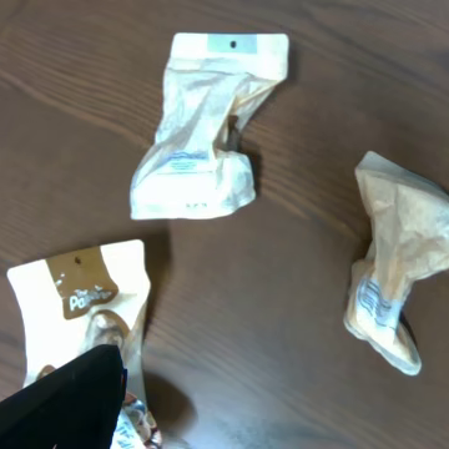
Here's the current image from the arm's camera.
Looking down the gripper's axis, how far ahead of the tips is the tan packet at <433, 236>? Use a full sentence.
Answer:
The approach-axis offset between the TCP and the tan packet at <433, 236> is 27.5 centimetres.
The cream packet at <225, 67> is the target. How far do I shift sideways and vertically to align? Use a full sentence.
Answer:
For the TCP to aim directly at the cream packet at <225, 67>, the required in-plane correction is 6.1 centimetres to the left and 3.1 centimetres up.
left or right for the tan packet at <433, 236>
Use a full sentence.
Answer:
For alignment with the tan packet at <433, 236>, the direction of travel is right.
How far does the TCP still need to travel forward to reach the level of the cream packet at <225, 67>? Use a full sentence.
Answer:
Counting only the direction the gripper points, the cream packet at <225, 67> is ahead of the jaw tips by 41.1 centimetres.
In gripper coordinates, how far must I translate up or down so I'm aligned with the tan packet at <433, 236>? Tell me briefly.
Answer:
Move 10.9 centimetres down.
